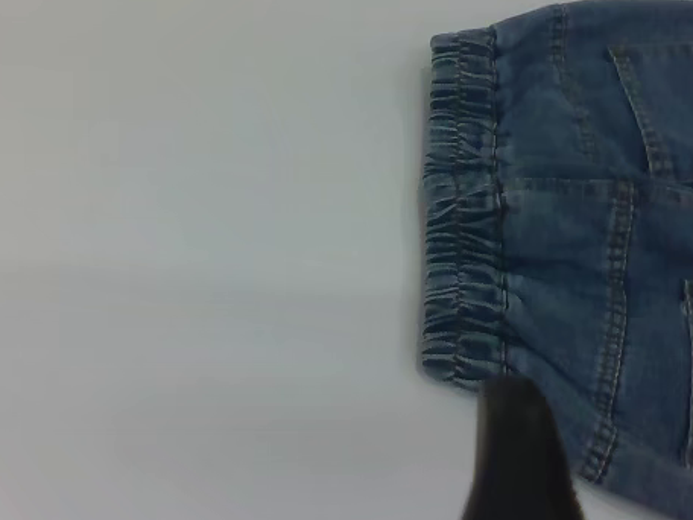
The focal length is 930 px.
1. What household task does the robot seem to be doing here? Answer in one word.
Folding
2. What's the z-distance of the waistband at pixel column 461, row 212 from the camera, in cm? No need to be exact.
52 centimetres
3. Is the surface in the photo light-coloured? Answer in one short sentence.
Yes, the surface is a pale whitish grey.
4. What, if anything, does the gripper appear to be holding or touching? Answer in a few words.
Possibly the denim garment's edge
